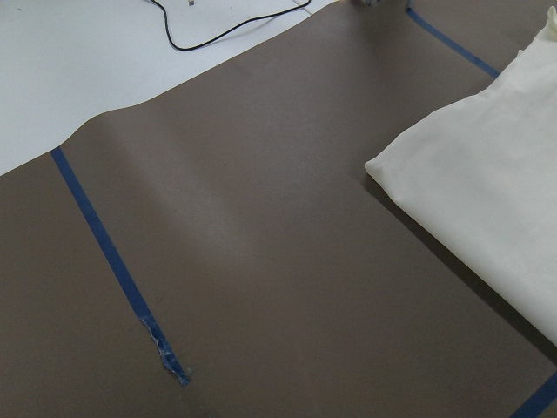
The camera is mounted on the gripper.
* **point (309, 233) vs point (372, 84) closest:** point (309, 233)
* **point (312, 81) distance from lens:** 416 mm
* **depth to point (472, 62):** 417 mm
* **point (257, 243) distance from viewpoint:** 327 mm
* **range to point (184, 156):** 375 mm
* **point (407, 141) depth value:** 364 mm
